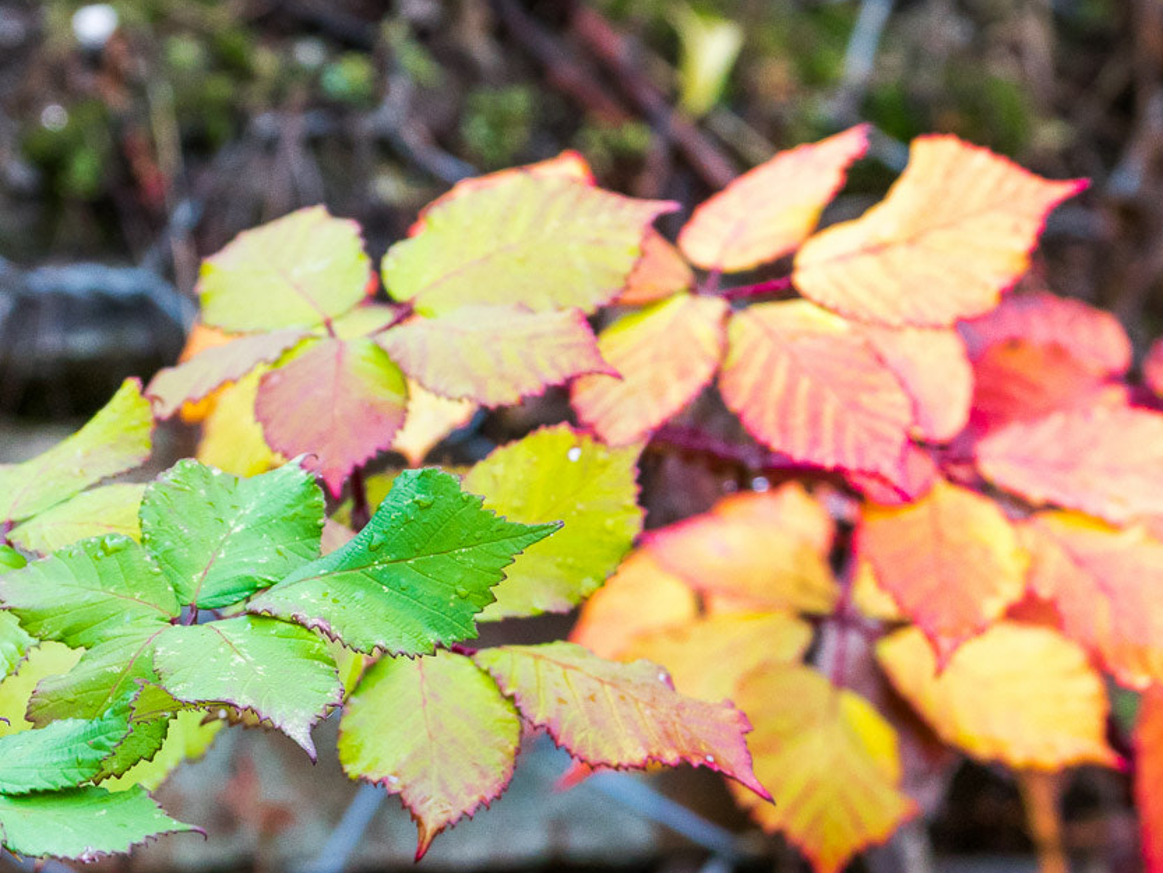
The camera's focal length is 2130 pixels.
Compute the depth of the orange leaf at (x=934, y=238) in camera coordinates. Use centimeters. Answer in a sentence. The camera is 39.5 cm from the orange leaf at (x=934, y=238).
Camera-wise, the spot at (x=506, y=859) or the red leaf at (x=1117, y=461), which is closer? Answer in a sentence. That would be the red leaf at (x=1117, y=461).
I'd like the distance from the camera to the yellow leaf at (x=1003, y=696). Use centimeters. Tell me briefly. Maybe 45.0 cm.
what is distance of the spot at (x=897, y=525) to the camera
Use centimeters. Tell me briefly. About 41.0 cm.
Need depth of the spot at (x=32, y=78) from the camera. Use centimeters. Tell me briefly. Approximately 66.6 cm.
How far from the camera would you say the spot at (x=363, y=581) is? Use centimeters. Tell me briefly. Close to 30.5 cm.
